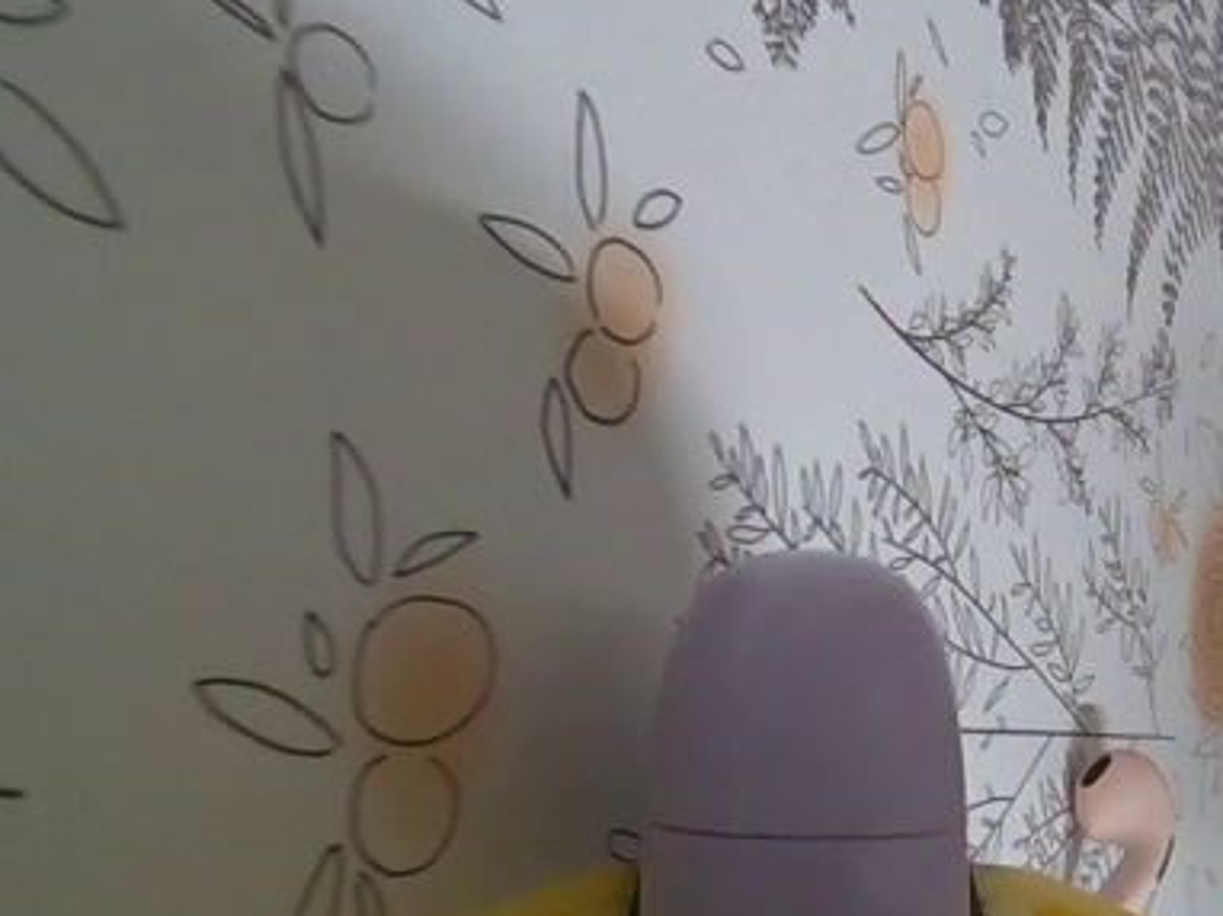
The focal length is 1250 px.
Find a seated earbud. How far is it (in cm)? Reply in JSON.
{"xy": [1125, 808], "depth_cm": 19.3}
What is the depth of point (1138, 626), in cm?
22.2
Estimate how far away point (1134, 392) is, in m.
0.22
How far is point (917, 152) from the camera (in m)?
0.15
